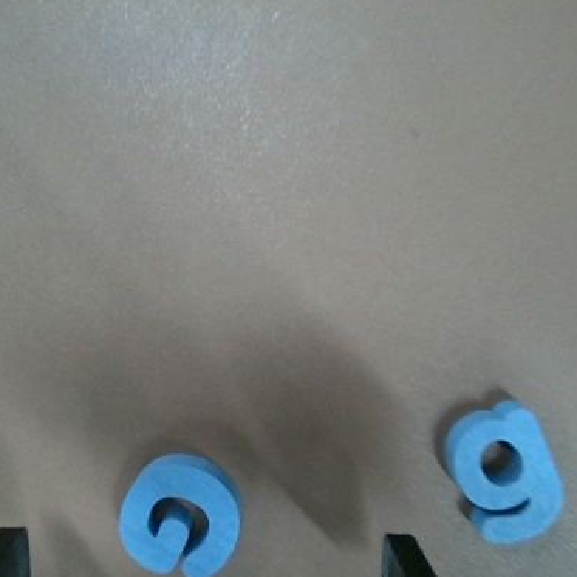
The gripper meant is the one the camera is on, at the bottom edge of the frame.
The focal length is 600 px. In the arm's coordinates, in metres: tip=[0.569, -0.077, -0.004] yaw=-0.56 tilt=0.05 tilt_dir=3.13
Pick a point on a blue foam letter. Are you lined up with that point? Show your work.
Blue foam letter: pixel (172, 478)
Going straight down, the gripper lands at: (207, 561)
Offset right in the picture ≈ -0.008 m
Offset up in the picture ≈ 0.026 m
Picture right, in the arm's axes = (cos(yaw), sin(yaw)) = (cos(-0.56), sin(-0.56)) = (0.847, -0.531)
Picture up, in the arm's axes = (-sin(yaw), cos(yaw)) = (0.531, 0.847)
Move = offset right × picture right + offset up × picture up = -0.008 × (0.847, -0.531) + 0.026 × (0.531, 0.847) = (0.007, 0.026) m
Target = tip + move = (0.569, -0.077) + (0.007, 0.026) = (0.576, -0.051) m
Length of the move = √(0.007² + 0.026²) = 0.027 m
Lined up (within 0.02 m)? 0.027 ≥ 0.02, so no
